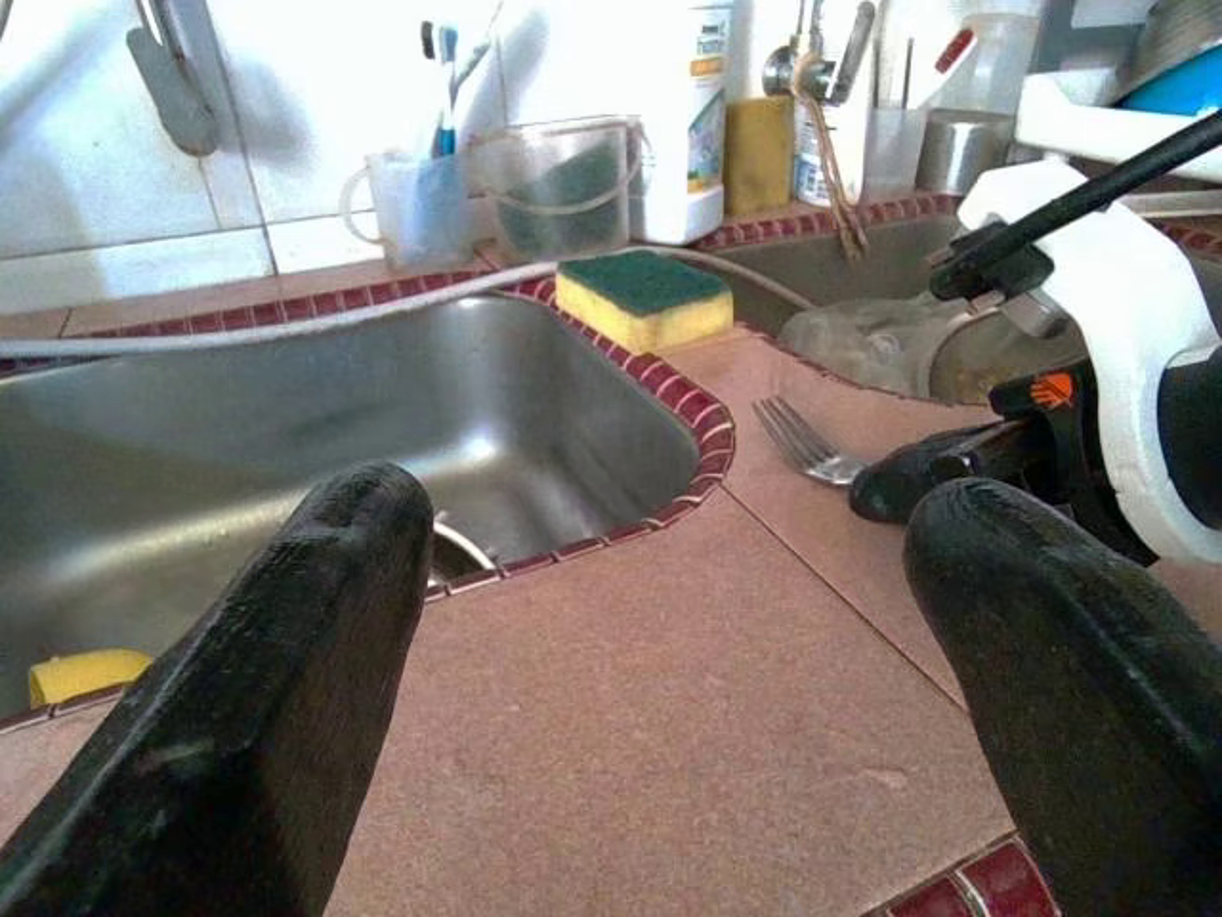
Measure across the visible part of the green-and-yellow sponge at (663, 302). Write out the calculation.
True size ≈ 10.8 cm
Edge pixels: (558, 302), (732, 302)
Size in the image = 732 - 558 = 174 px
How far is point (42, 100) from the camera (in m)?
0.467
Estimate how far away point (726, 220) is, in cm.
65.3
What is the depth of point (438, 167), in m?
0.523
